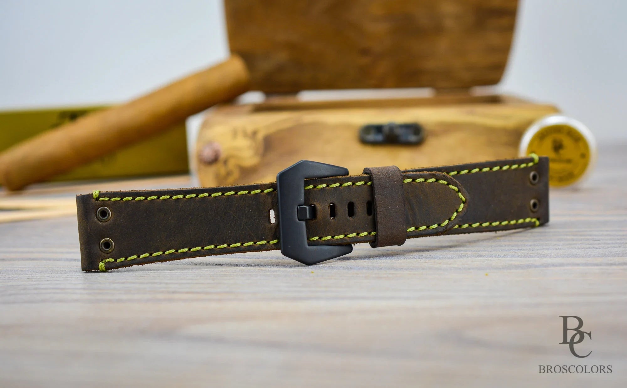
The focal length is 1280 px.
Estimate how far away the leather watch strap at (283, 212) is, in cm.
40.4
